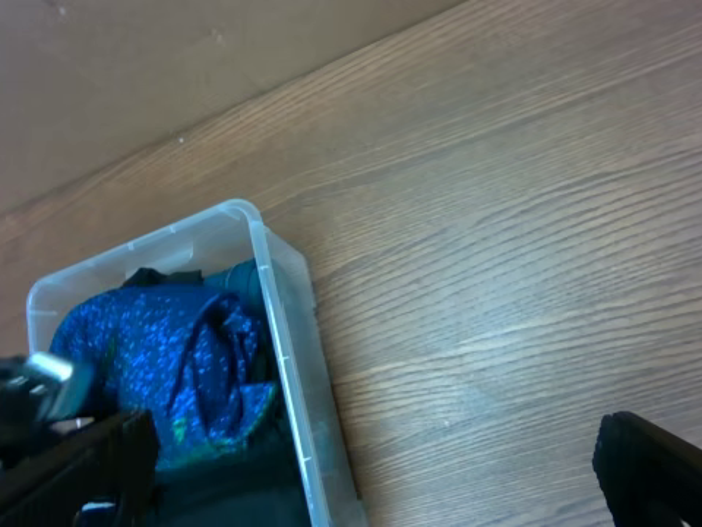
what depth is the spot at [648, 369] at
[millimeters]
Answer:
413
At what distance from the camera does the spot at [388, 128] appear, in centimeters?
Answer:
55.1
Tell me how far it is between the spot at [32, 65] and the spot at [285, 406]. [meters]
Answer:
0.446
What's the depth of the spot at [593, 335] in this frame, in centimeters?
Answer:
43.4
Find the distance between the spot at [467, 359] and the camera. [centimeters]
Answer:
47.1
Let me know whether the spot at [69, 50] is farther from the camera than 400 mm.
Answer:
Yep.
